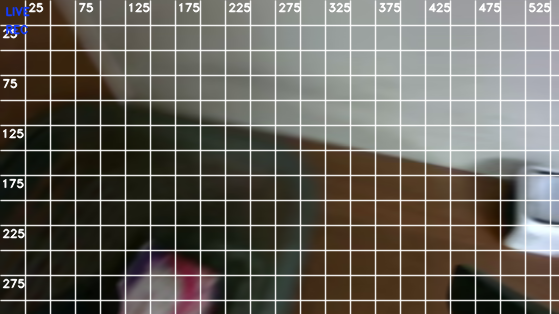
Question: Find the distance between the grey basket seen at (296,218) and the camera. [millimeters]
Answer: 282mm.

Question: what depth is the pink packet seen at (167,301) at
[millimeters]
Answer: 446mm.

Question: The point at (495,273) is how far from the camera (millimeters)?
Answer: 523mm.

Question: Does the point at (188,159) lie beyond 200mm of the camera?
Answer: Yes.

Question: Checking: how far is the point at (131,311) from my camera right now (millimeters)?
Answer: 439mm.

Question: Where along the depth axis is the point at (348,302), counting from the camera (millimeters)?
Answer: 505mm.

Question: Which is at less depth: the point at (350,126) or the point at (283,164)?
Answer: The point at (283,164).

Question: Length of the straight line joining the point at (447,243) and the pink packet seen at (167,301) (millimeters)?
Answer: 451mm.

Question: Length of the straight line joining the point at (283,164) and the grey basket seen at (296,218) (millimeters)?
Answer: 58mm.

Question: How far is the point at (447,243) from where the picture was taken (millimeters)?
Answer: 554mm.

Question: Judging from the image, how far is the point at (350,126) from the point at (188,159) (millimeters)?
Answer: 353mm.

